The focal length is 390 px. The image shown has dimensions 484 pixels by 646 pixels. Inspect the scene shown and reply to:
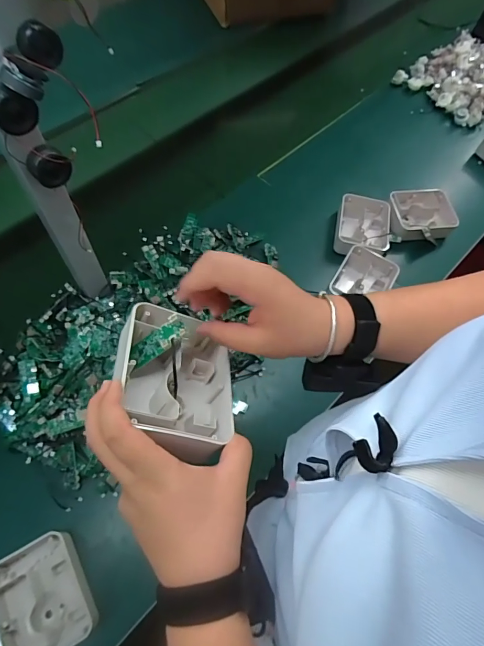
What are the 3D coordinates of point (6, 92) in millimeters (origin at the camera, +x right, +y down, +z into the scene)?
(-211, -207, 353)

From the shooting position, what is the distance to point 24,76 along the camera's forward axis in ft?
1.104

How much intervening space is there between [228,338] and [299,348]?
0.062m

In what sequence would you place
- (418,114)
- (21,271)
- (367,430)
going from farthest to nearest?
(418,114)
(21,271)
(367,430)

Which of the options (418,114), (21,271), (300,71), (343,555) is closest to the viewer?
(343,555)

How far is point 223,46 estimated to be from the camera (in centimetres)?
110.1

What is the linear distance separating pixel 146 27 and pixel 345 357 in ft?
3.109

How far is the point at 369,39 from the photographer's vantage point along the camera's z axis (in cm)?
114.2

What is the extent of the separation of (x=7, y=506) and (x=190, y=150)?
2.830 feet

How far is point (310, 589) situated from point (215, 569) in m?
0.069

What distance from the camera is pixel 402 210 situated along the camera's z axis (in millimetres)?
792

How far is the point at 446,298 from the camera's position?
1.174 feet

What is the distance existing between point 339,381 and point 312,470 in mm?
103

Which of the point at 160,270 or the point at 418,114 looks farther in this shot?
the point at 418,114

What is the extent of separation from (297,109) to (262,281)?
3.308 feet

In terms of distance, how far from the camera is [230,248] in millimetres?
736

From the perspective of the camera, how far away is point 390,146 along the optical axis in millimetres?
937

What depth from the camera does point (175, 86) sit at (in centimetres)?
112.7

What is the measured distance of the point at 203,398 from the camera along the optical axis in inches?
15.13

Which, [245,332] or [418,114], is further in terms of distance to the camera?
[418,114]

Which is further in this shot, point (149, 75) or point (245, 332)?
point (149, 75)

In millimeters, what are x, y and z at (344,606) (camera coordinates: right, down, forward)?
(48, 134, 186)

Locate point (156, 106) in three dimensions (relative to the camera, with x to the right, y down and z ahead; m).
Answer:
(-0.256, -0.651, 1.181)
